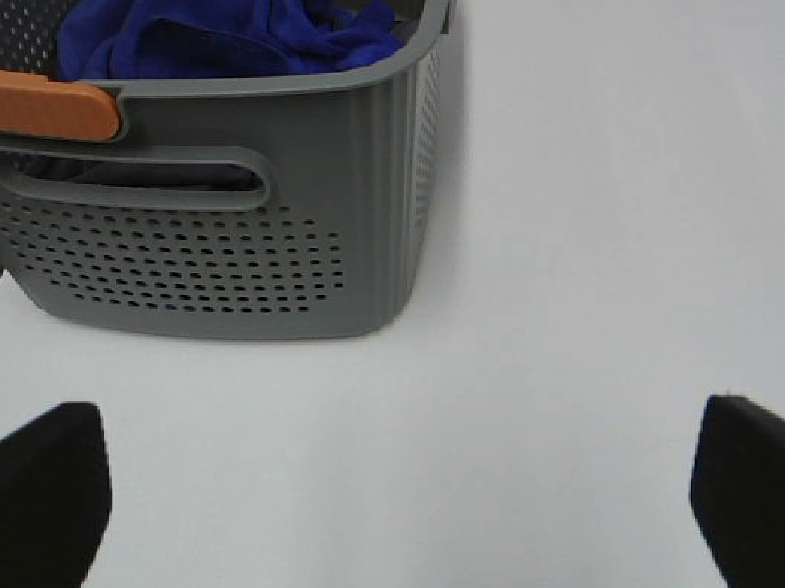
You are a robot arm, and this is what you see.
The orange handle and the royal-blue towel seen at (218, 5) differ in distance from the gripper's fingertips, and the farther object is the royal-blue towel.
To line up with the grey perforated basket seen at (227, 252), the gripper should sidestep left.
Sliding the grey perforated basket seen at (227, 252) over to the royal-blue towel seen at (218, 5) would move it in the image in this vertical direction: up.
